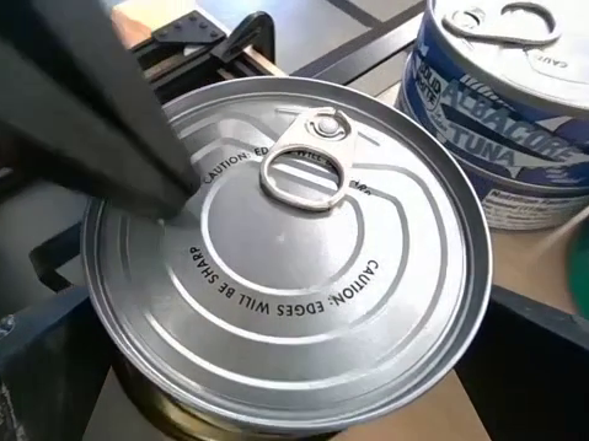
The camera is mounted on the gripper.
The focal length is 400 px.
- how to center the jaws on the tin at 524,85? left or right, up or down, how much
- Go 63 mm to the right and 52 mm up.
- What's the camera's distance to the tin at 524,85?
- The camera is 106 mm from the tin at 524,85.
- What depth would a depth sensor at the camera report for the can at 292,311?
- 77 mm from the camera.
